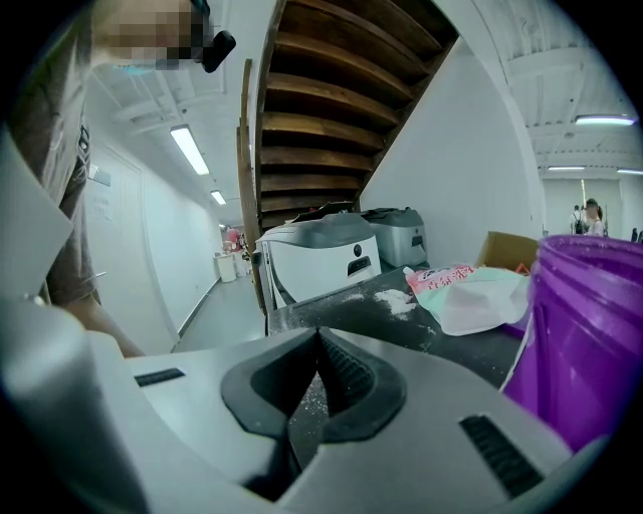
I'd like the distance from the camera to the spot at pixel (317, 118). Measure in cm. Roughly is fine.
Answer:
Approximately 92 centimeters.
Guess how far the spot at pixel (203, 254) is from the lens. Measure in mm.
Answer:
Approximately 2999 millimeters.
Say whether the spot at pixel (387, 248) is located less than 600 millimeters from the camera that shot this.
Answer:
No.
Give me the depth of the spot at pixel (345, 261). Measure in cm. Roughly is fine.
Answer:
About 59 centimeters from the camera.
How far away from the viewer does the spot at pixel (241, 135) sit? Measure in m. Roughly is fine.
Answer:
The camera is 1.10 meters from the spot at pixel (241, 135).
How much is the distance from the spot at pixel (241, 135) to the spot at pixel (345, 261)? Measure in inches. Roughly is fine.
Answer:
My estimate is 60 inches.
